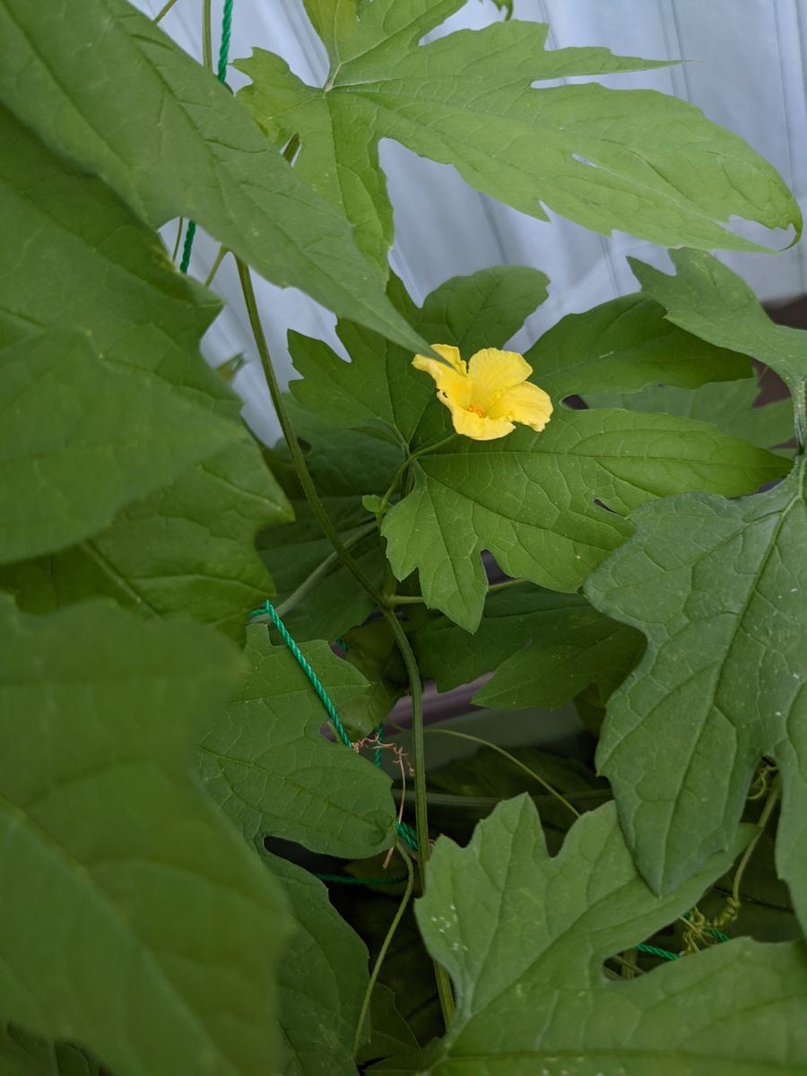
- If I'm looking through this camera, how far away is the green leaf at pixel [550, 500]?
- 10.8 inches from the camera.
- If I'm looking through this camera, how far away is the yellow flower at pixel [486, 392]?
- 11.2 inches from the camera.
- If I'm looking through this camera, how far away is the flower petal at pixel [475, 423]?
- 10.9 inches from the camera.
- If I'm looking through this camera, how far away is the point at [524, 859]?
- 9.3 inches from the camera.
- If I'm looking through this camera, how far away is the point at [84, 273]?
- 8.2 inches from the camera.
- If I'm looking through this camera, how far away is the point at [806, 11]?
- 15.1 inches from the camera.
